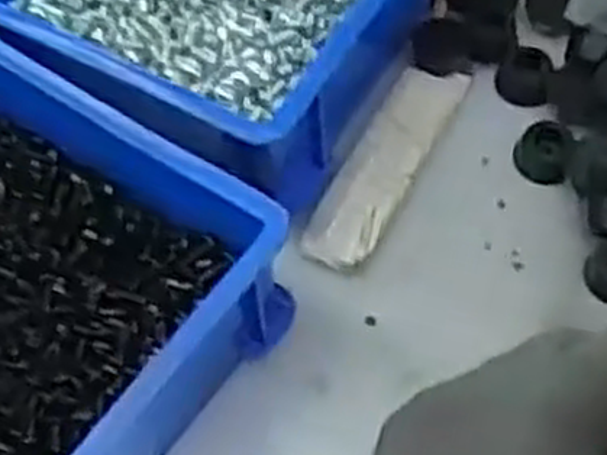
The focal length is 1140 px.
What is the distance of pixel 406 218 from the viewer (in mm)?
429

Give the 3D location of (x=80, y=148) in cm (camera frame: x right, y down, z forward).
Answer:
(-8.0, -2.9, 41.5)

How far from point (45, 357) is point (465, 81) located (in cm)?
19.7

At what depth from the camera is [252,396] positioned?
399 mm

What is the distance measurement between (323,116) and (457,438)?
0.437 ft

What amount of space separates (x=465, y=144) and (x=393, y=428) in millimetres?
134

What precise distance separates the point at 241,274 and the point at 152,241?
57mm

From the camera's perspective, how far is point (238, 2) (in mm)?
446

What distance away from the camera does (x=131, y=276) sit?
396 mm

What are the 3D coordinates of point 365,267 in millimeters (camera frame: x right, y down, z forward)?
(23, 14, 420)

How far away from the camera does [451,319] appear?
41.2 centimetres

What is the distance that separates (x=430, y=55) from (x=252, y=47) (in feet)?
0.28

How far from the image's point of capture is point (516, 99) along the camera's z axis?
45.1cm

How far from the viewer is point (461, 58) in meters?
0.46

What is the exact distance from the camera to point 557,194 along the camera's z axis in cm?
43.1

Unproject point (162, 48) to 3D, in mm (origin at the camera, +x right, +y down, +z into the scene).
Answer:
(-53, -68, 432)

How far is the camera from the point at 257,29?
42.5 centimetres

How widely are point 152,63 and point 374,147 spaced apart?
9.0cm
